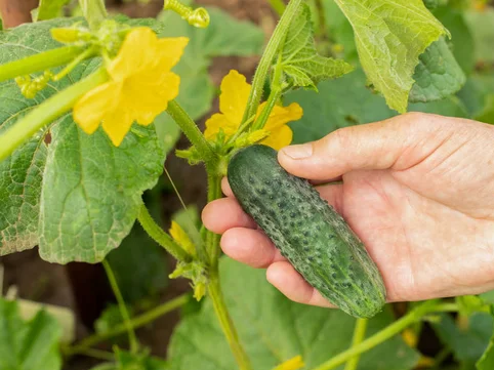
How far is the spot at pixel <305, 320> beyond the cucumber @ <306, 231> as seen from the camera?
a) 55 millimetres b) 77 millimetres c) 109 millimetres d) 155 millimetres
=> d
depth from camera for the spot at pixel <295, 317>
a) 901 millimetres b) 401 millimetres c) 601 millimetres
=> c
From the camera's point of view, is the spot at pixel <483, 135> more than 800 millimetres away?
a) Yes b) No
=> b
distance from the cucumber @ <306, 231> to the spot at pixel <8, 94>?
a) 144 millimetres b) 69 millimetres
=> a
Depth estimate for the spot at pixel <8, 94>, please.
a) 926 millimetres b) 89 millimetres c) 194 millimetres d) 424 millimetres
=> d
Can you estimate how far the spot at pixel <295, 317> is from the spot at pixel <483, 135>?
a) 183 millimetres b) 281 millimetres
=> a
